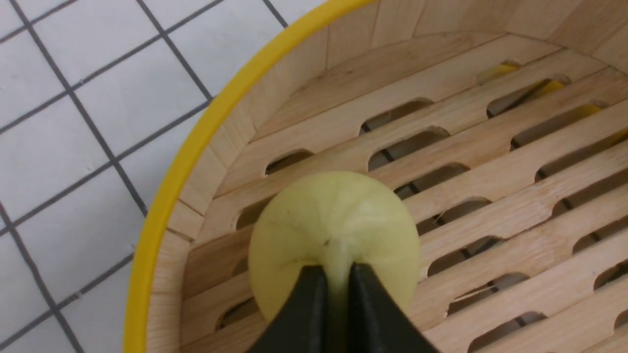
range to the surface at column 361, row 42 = 16.3cm
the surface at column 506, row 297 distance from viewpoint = 15.8cm
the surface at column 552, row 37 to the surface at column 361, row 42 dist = 6.9cm
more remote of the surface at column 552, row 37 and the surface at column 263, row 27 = the surface at column 263, row 27
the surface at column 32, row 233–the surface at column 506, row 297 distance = 19.2cm
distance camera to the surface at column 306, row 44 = 14.9cm
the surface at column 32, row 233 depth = 19.0cm
